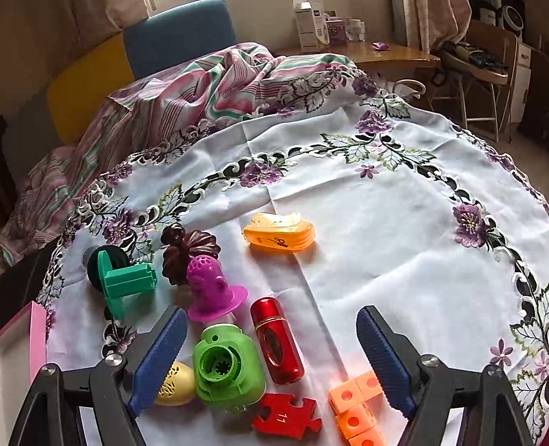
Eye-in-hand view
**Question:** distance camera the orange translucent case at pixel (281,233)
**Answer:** That's 24 centimeters.

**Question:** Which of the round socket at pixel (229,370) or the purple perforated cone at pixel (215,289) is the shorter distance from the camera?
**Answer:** The round socket.

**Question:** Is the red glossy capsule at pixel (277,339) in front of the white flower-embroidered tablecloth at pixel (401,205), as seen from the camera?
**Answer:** Yes

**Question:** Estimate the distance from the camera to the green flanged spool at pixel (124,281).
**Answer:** Depth: 22 centimeters.

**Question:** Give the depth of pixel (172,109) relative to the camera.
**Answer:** Roughly 44 centimeters.

